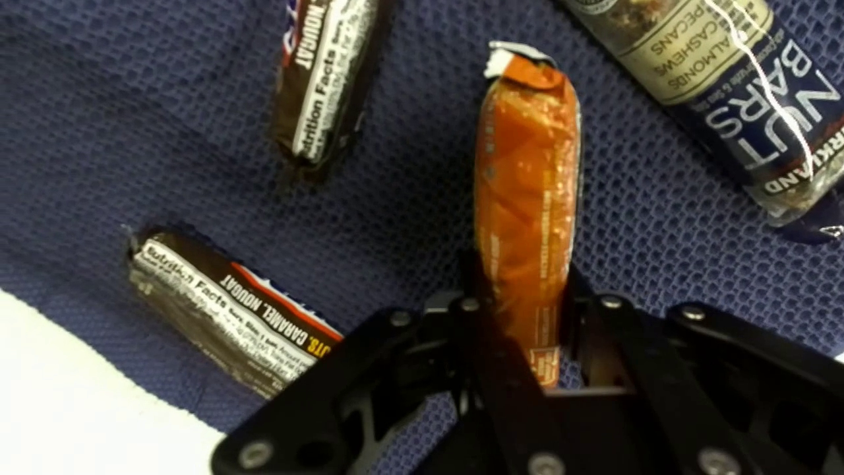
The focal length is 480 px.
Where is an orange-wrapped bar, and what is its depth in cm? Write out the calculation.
Pixel: (527, 177)
Edges: (473, 211), (576, 219)
Apparent size = sqrt((576 - 473)^2 + (219 - 211)^2) = 103 px
True size ≈ 2.9 cm
Depth = focal length * true size / apparent size = 480 * 2.9 / 103 = 13.5 cm
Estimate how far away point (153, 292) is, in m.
0.171
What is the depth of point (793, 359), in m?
0.103
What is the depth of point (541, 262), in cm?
13.8
